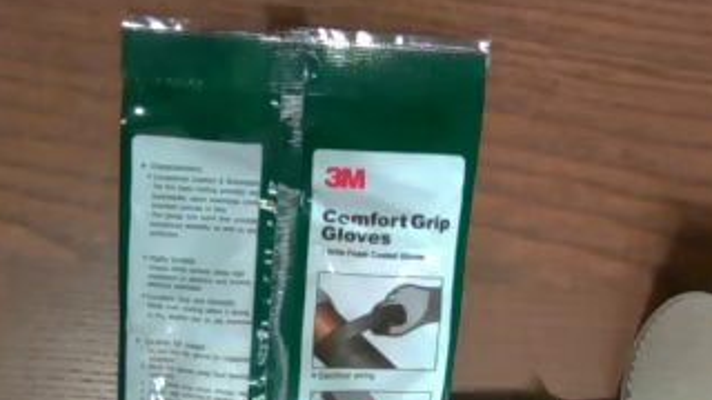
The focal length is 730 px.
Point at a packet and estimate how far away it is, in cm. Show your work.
Position in the image: (301, 132)
Edges: (124, 341), (453, 348)
Span in the image = √((453 - 124)² + (348 - 341)²) = 329 px
Actual span ≈ 13.3 cm
Distance = focal length · actual span / span in the image = 730 · 13.3 / 329 = 29.5 cm
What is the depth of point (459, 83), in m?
0.279
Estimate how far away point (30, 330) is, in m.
0.295
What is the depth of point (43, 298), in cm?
29.3
